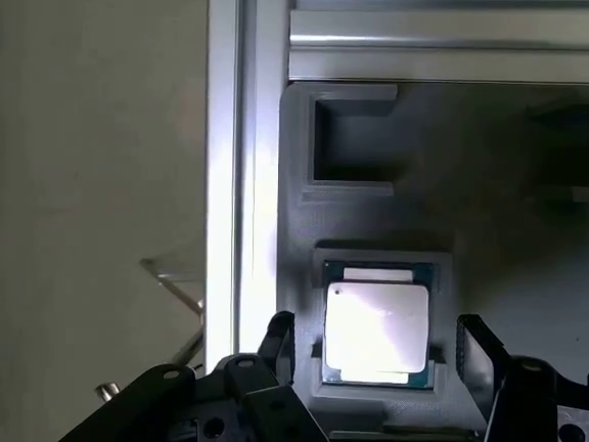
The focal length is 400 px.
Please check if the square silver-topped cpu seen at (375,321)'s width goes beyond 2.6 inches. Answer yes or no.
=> no
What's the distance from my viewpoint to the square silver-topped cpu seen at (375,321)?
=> 16.1 centimetres.
